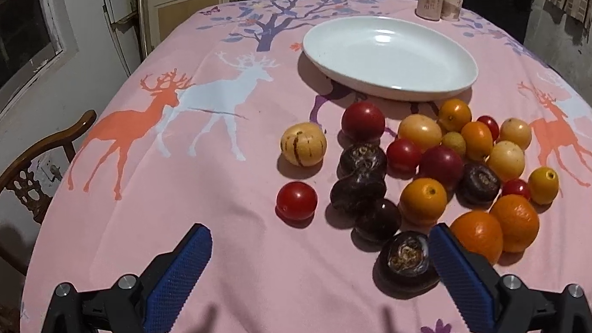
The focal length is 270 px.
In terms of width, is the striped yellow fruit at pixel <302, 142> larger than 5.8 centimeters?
Nope
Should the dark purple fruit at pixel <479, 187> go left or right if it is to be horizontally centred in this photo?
left
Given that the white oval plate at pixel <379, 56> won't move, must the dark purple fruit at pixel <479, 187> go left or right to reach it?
left
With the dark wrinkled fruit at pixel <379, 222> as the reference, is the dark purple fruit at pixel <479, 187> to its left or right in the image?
right
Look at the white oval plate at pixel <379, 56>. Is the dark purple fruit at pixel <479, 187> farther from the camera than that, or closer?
closer
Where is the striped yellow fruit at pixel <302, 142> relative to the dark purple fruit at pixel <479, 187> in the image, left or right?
left
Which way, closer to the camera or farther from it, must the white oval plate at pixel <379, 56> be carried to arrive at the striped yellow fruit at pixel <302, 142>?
closer
